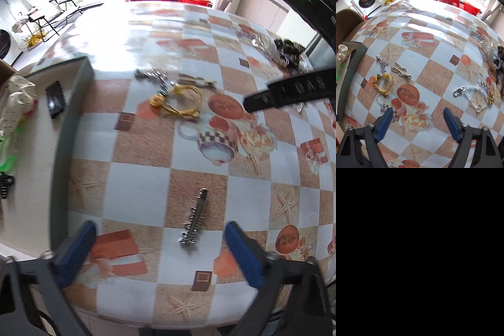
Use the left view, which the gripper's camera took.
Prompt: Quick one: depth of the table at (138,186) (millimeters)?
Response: Its depth is about 165 millimeters.

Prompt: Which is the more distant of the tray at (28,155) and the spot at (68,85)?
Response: The farther one is the spot at (68,85).

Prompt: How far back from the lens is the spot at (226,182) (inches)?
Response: It's 6.8 inches away.

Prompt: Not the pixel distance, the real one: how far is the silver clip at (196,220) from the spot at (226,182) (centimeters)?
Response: I'd say 5.5 centimeters.

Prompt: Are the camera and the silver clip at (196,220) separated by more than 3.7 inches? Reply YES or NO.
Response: YES

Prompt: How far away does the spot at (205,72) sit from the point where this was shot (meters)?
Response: The camera is 0.212 meters from the spot at (205,72).

